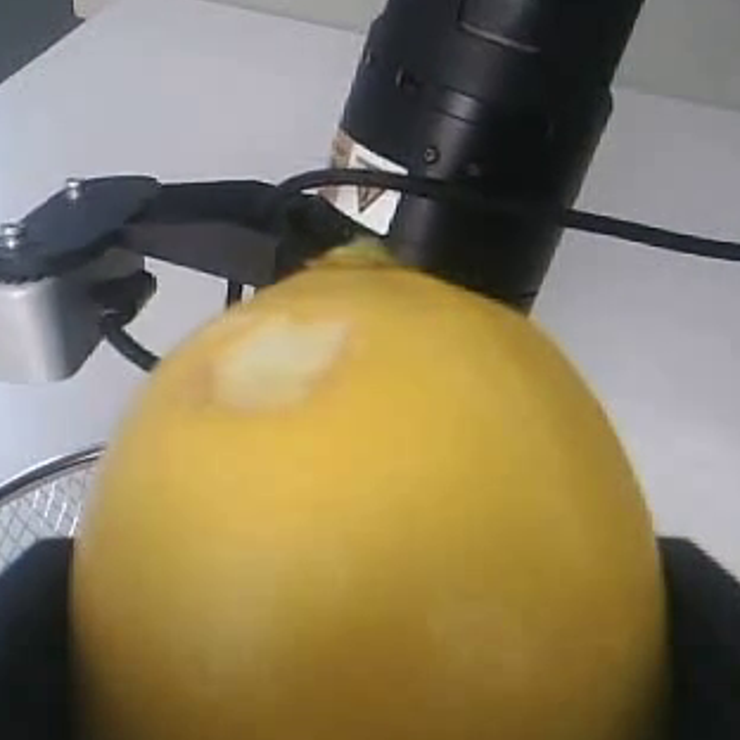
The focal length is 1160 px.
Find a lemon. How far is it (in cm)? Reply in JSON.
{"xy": [368, 603], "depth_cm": 8.7}
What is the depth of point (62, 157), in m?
0.672
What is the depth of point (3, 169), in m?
0.663
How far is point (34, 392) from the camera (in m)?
0.511
